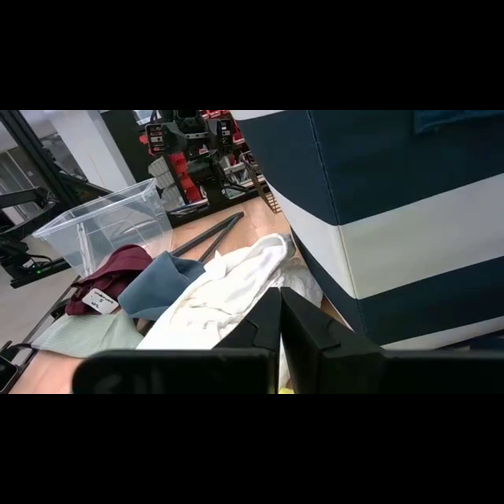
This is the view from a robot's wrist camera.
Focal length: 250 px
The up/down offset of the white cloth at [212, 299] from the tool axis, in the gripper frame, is 10 centimeters down.
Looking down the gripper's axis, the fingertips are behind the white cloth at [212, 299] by 17 centimeters.
